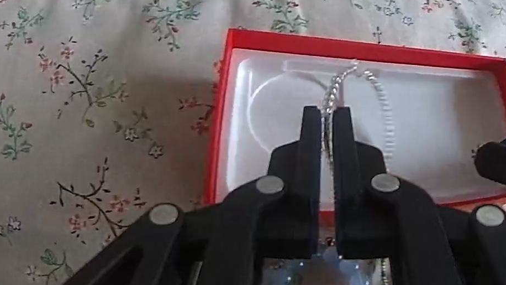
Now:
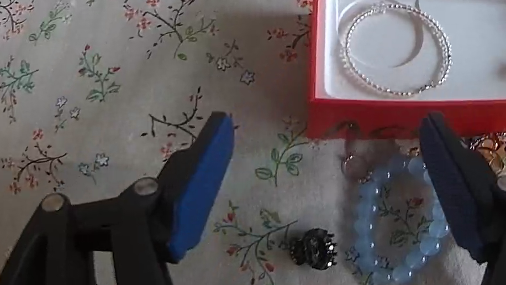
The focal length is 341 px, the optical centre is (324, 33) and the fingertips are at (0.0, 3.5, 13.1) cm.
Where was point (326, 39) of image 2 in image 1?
[233, 121]
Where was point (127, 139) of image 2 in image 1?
[37, 205]
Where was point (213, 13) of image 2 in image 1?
[124, 75]
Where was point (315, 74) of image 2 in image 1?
[217, 161]
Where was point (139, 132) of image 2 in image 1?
[48, 199]
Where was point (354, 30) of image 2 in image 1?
[268, 109]
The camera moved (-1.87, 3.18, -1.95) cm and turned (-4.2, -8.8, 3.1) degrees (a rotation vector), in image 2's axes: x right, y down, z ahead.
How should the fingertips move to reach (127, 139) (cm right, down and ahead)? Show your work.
In image 1: (37, 205)
Lens distortion: too large to triangulate
Estimated depth ~ 17.3 cm
Right of the camera ~ -11.8 cm
Down from the camera ~ 6.4 cm
Offset = (right, down, depth) - fingertips = (-11.8, 6.4, 17.3) - (0.0, 3.5, 13.1) = (-11.8, 2.9, 4.2) cm
Between the fingers? no
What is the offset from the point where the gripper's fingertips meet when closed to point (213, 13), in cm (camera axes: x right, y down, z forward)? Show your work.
In image 1: (124, 75)
Lens distortion: too large to triangulate
Estimated depth ~ 22.7 cm
Right of the camera ~ -7.6 cm
Down from the camera ~ -1.4 cm
Offset = (right, down, depth) - fingertips = (-7.6, -1.4, 22.7) - (0.0, 3.5, 13.1) = (-7.6, -4.9, 9.6) cm
Between the fingers? no
